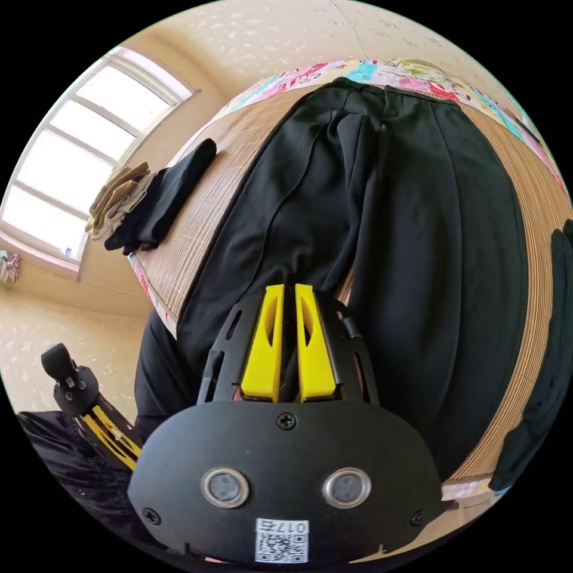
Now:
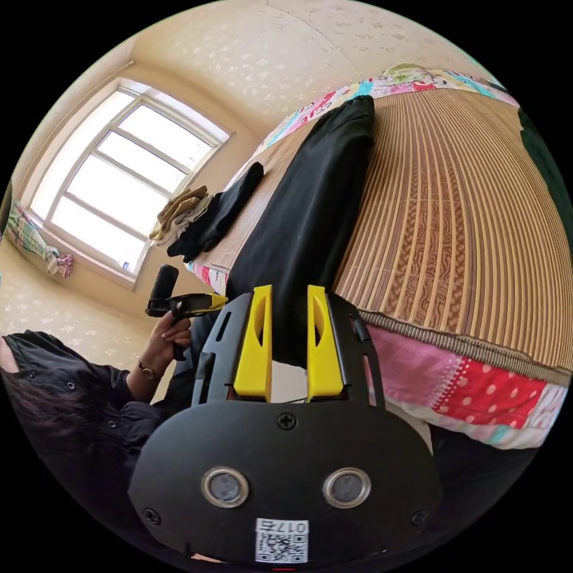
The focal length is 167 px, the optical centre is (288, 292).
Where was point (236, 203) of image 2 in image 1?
[176, 196]
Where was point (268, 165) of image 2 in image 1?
[223, 143]
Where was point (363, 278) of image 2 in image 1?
hidden
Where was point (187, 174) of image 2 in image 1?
[137, 137]
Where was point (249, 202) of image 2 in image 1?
[192, 196]
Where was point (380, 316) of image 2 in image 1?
hidden
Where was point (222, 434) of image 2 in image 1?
on the gripper
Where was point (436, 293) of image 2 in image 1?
hidden
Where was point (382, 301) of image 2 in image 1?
hidden
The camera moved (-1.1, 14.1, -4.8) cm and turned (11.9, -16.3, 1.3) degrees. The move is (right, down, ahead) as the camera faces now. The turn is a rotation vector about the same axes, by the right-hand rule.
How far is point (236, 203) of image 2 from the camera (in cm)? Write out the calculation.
Match in image 1: (176, 196)
Lens distortion: too large to triangulate
Depth ≈ 53.2 cm
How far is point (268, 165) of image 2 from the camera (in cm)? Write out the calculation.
Match in image 1: (223, 143)
Lens distortion: too large to triangulate
Depth ≈ 61.2 cm
